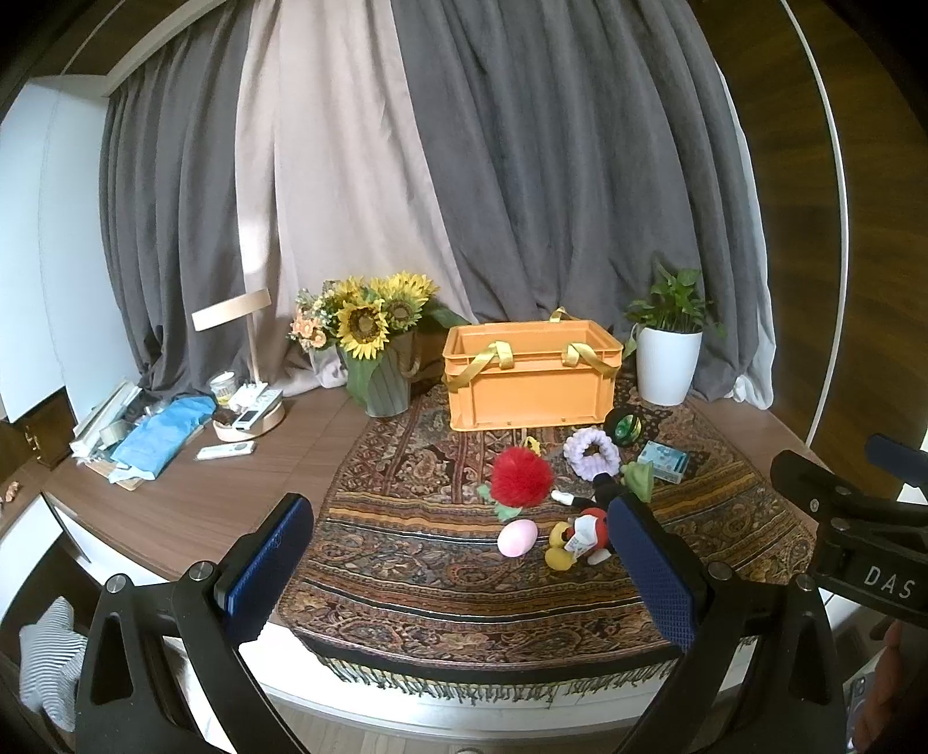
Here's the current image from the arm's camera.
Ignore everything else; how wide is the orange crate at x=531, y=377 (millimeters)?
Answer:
292 mm
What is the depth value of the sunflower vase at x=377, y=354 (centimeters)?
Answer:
56.5 cm
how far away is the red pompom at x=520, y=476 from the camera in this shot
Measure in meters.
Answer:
0.412 m
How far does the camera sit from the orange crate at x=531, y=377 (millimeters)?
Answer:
569 mm
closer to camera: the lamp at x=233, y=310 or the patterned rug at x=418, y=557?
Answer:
The patterned rug
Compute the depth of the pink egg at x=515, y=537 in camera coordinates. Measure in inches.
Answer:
14.3 in
